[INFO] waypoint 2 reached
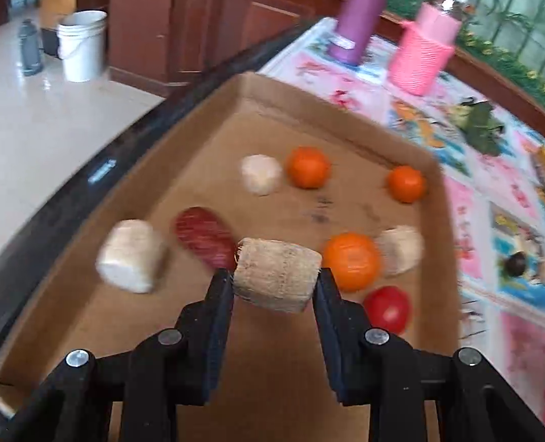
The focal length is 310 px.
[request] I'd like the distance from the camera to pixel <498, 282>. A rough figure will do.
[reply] 24 cm
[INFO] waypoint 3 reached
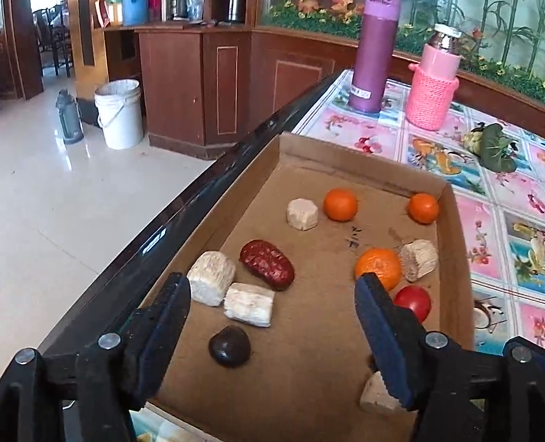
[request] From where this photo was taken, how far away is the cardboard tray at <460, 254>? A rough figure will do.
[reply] 23 cm
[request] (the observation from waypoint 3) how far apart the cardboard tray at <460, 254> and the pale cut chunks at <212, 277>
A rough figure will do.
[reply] 20 cm
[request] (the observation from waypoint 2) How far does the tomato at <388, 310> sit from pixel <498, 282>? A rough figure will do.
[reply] 17 cm
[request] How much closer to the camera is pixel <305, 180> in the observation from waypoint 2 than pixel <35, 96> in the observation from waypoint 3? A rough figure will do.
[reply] 225 cm
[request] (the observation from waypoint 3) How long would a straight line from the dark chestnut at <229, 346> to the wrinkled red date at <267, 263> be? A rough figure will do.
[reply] 7 cm
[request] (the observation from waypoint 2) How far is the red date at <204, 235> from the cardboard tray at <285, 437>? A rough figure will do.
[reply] 12 cm
